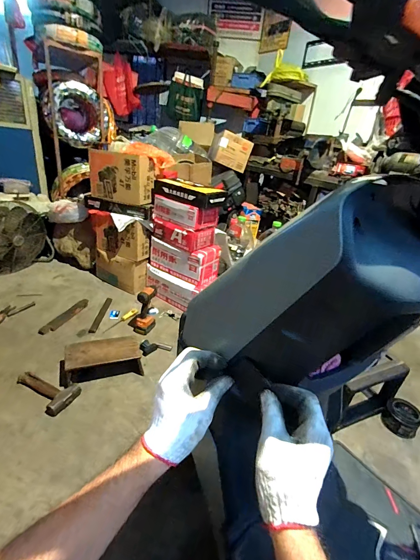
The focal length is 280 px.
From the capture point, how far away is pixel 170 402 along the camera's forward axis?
1.088ft

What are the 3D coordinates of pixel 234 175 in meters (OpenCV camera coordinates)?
(0.217, -0.925, 2.444)

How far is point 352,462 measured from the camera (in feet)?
2.157

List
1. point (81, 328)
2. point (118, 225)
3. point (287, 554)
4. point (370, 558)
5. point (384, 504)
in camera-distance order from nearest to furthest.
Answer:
point (287, 554) < point (370, 558) < point (384, 504) < point (81, 328) < point (118, 225)

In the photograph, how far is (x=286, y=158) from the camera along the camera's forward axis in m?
2.445

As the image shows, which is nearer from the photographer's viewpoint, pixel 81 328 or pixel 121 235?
pixel 81 328

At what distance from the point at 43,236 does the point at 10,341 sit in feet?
3.156

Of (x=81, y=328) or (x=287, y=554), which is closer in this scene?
(x=287, y=554)

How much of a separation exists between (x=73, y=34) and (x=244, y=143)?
4.457 feet

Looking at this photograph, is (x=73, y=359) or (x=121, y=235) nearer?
(x=73, y=359)

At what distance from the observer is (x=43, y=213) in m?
1.973

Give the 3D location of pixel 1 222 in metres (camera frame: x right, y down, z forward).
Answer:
(-1.319, -0.367, 1.760)

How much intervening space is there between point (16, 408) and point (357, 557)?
3.861 ft

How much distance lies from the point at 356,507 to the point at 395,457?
0.679m

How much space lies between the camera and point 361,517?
0.564 meters

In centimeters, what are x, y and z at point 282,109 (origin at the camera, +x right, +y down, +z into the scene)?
(64.1, -150.8, 245.1)

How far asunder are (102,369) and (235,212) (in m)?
1.794

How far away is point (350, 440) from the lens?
3.721 feet

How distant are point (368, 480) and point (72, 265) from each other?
2036mm

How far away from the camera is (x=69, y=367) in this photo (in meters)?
1.129

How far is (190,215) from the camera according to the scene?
1499mm

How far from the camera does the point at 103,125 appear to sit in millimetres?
2170

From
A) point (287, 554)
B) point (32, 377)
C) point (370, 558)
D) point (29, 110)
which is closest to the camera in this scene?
point (287, 554)
